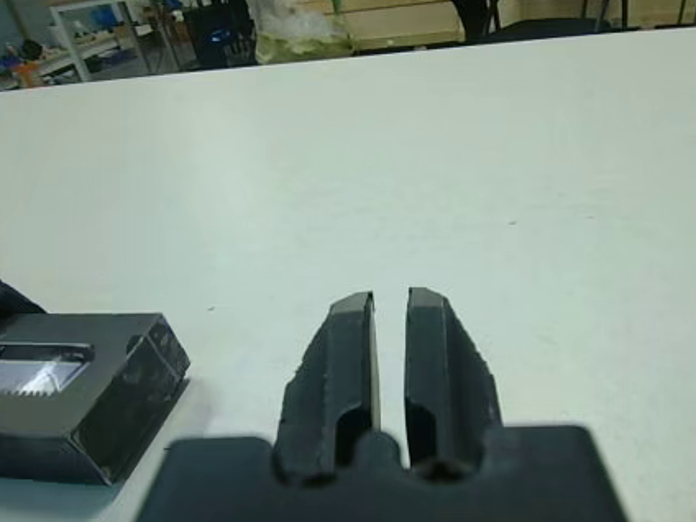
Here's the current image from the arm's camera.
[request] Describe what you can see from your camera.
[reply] My two dark gripper fingers point out over a large, pale, mostly bare tabletop. A dark, box-like object with a recess in its top is partly in view on the left. Beyond the table's far edge is a cluttered room with furniture legs, a plastic bag and other items.
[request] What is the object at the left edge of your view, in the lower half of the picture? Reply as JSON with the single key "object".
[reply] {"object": "dark box-like block with a rectangular recess in its top"}
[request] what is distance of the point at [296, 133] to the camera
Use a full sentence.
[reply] The photo places the point at [296, 133] at a depth of 42.8 cm.
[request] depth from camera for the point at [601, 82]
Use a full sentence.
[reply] Along the camera's viewing axis, the point at [601, 82] is 40.3 cm out.
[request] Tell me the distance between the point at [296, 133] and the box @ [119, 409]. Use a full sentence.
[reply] The estimated distance from the box @ [119, 409] to the point at [296, 133] is 31.1 cm.
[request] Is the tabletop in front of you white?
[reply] Yes, it's white.
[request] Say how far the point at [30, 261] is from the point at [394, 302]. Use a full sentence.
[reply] The distance from the point at [30, 261] to the point at [394, 302] is 23.0 cm.
